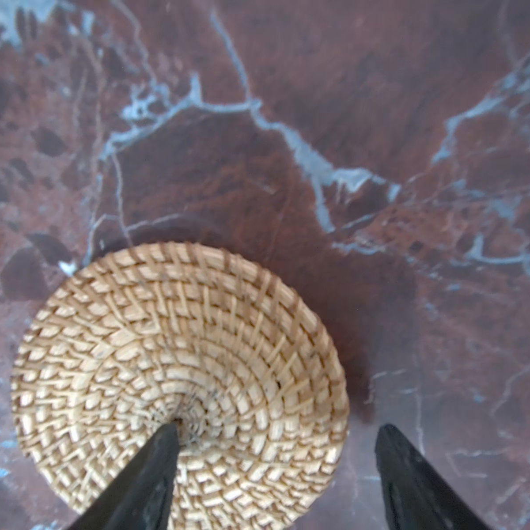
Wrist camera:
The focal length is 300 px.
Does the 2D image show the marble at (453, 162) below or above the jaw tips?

above

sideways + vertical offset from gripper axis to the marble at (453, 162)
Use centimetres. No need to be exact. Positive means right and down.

5, -7

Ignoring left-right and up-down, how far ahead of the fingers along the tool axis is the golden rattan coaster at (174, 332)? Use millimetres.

9

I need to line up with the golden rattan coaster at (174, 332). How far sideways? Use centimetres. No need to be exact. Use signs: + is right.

-3

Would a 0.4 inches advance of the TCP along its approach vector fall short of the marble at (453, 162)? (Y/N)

Y

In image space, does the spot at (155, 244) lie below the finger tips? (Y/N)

N

